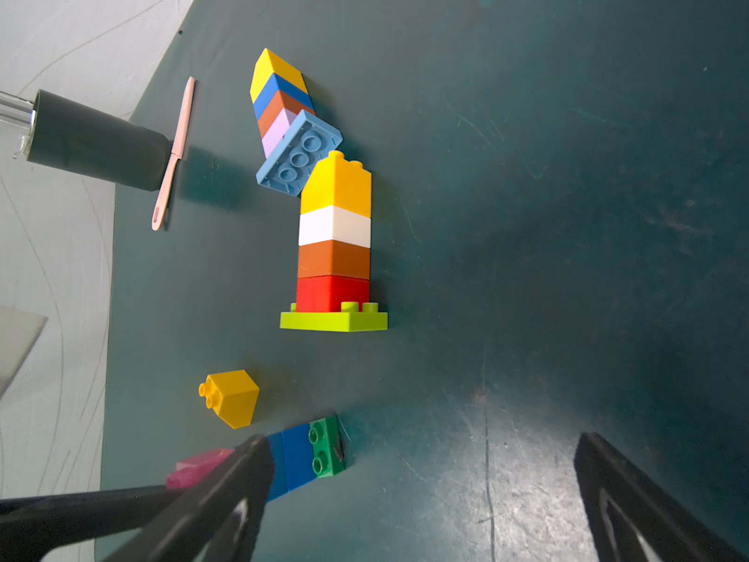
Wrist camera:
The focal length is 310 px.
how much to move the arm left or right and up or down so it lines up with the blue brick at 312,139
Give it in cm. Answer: 7.6 left / 6.9 up
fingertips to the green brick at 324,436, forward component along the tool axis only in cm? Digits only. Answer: 7.4
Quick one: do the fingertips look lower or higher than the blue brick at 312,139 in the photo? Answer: lower
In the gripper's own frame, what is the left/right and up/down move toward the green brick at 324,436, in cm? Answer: 5.9 left / 8.6 down
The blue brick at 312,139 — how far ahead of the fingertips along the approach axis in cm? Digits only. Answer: 18.2
